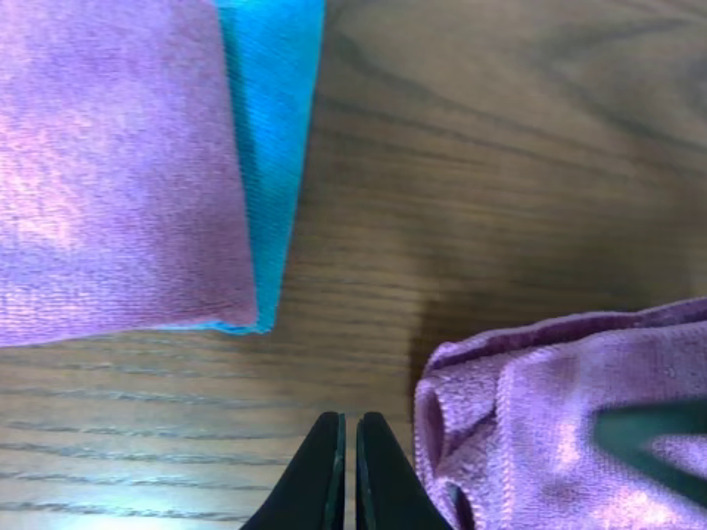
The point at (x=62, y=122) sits 13.6 cm from the camera.
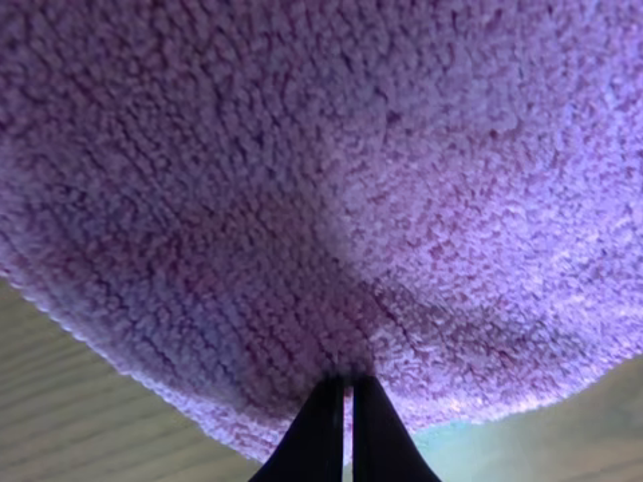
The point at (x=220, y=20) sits 6.3 cm from the camera.
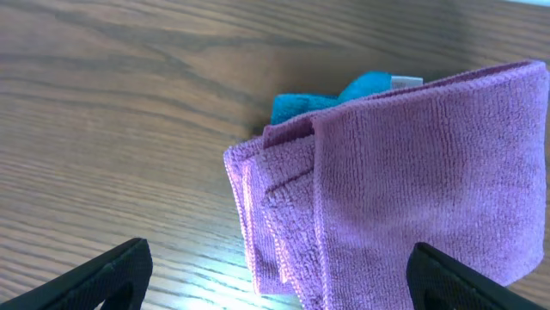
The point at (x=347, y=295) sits 14.6 cm from the camera.
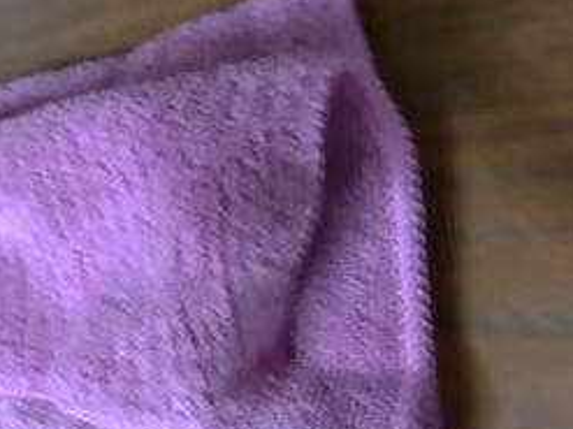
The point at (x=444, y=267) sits 15.2 cm from the camera.
